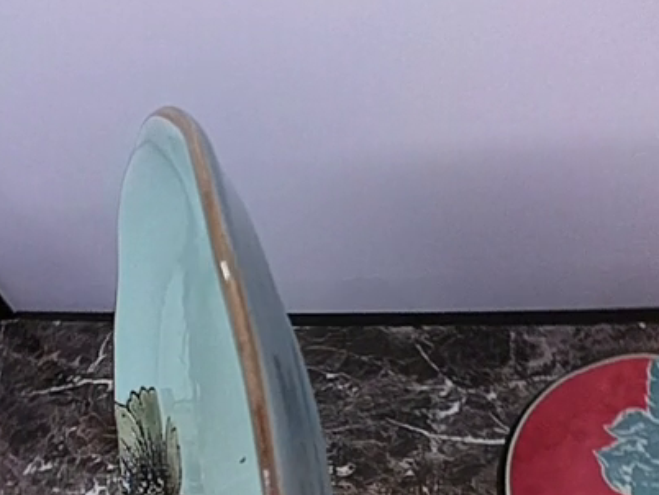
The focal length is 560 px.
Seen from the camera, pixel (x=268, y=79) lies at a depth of 47 cm.
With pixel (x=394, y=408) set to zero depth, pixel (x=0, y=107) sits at 7 cm.
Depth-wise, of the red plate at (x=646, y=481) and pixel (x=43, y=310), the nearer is the red plate at (x=646, y=481).
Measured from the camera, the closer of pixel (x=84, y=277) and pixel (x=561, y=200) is pixel (x=561, y=200).
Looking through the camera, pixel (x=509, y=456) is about 38 cm away.
